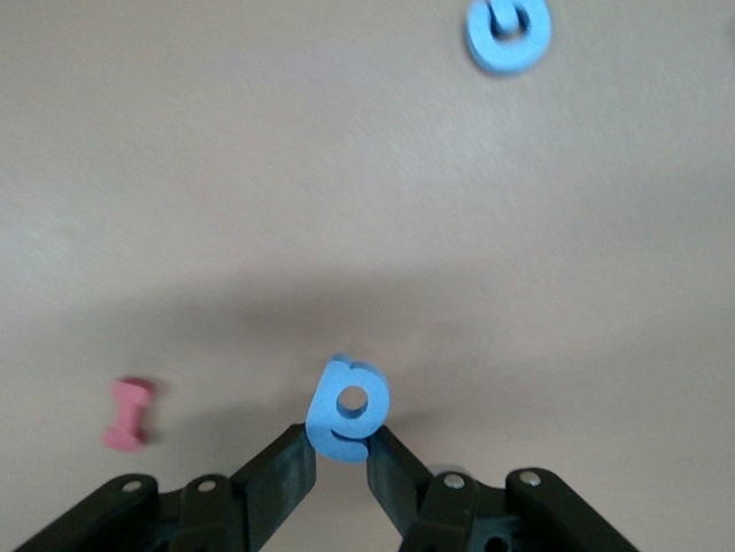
3D distance between the surface at [462, 133] and the surface at [224, 350] - 13.1cm
the surface at [660, 46] depth value - 16.7cm
the surface at [462, 133] distance from lens - 17.2cm
the surface at [279, 252] depth - 18.1cm
the surface at [544, 453] camera distance - 19.2cm
the surface at [224, 350] depth estimate - 18.7cm
the surface at [103, 336] depth value - 18.4cm
the surface at [532, 405] distance to camera - 18.9cm
